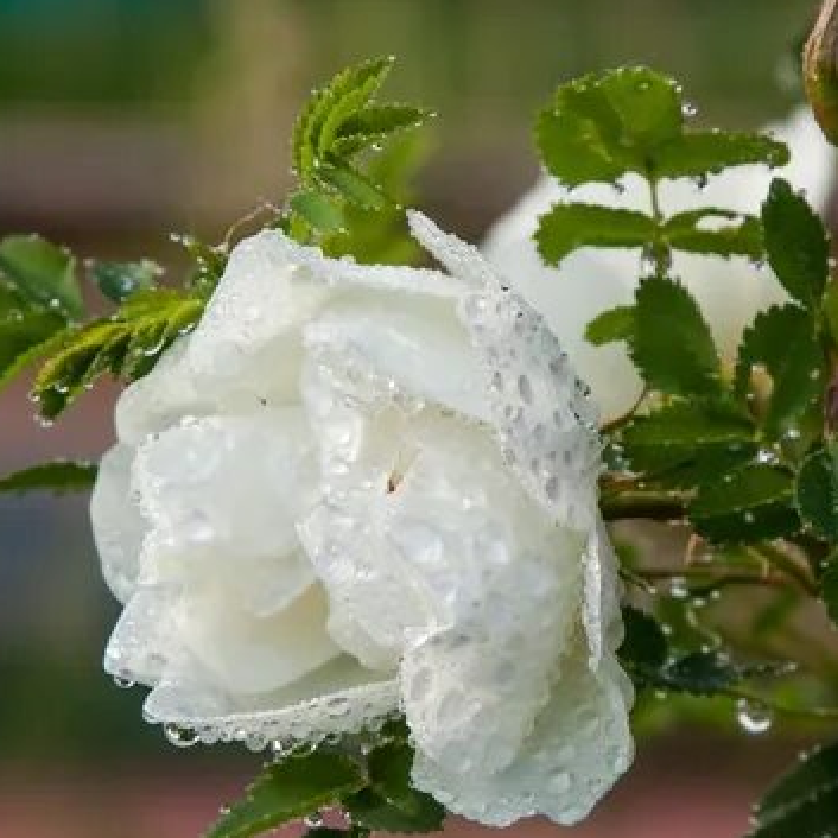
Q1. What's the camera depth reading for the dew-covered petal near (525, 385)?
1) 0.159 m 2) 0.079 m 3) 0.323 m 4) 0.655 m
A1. 3) 0.323 m

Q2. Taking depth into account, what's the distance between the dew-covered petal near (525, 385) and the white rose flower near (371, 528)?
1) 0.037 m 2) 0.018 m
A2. 2) 0.018 m

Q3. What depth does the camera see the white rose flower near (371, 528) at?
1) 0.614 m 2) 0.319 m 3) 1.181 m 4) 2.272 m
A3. 2) 0.319 m

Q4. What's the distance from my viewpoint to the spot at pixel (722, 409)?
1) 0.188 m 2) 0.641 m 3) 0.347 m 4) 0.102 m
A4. 3) 0.347 m

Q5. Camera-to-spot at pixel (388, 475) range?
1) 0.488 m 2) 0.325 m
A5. 2) 0.325 m

